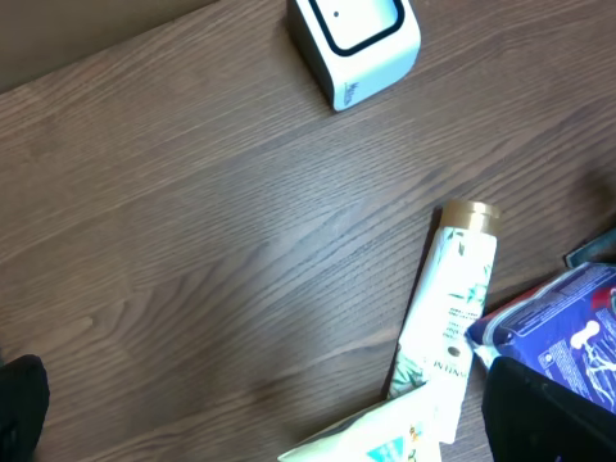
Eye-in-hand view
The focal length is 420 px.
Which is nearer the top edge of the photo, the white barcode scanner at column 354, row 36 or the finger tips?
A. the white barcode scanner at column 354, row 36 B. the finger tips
A
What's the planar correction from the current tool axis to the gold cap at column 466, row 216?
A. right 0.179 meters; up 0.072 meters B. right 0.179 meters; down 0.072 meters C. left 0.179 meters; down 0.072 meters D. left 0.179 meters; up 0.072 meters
B
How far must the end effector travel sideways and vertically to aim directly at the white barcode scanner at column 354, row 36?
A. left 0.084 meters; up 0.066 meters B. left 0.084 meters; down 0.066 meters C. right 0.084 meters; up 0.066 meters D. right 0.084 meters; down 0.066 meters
C
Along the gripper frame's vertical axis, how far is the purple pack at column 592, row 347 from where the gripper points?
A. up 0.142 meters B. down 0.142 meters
B
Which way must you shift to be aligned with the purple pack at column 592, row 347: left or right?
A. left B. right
B
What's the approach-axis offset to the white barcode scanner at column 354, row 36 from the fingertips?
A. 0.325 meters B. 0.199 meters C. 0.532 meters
A
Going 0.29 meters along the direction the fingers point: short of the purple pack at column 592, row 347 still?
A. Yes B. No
B
